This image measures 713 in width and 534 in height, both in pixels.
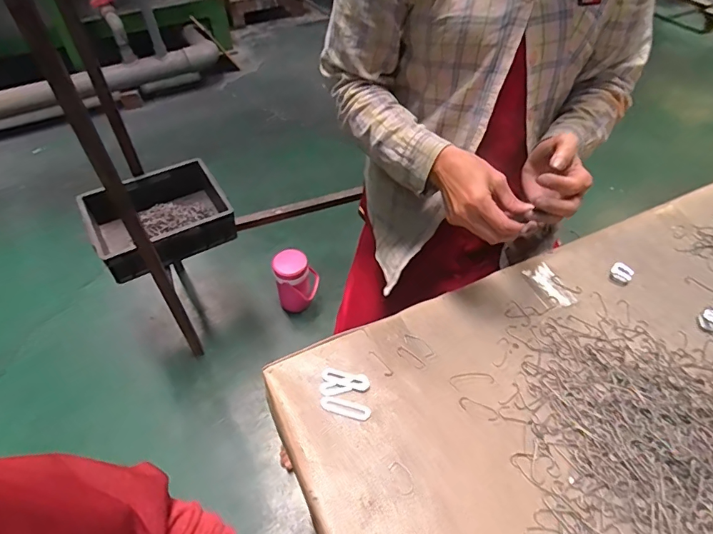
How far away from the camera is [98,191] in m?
1.239

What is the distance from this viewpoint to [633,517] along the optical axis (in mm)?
435

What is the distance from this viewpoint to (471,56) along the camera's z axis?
0.539 meters

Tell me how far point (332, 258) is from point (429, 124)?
1.166 m

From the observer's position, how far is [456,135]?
1.970 feet

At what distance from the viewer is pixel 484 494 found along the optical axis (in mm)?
449

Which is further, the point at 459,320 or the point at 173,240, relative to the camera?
the point at 173,240

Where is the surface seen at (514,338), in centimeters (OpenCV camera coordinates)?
(19.9, 9.0, 56.3)

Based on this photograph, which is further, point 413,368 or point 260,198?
point 260,198

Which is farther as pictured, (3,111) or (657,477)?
(3,111)

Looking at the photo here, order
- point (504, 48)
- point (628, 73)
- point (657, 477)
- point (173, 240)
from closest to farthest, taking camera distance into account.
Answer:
point (657, 477), point (504, 48), point (628, 73), point (173, 240)

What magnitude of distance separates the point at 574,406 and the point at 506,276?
19.2cm

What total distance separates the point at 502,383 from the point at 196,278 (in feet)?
4.530

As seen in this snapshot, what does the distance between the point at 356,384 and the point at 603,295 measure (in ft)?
1.191

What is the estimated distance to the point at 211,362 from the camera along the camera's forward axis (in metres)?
1.453

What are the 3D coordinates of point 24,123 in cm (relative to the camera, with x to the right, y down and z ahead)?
(-166.8, -72.4, 225.4)

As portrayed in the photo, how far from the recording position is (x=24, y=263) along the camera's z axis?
1707mm

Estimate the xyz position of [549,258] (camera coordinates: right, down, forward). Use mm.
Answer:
(281, -12, 654)

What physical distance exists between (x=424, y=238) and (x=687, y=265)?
0.388m

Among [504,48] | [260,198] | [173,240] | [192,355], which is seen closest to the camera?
[504,48]

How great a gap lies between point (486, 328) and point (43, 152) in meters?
2.226

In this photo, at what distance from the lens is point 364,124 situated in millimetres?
611

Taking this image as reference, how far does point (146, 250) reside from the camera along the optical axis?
1141mm
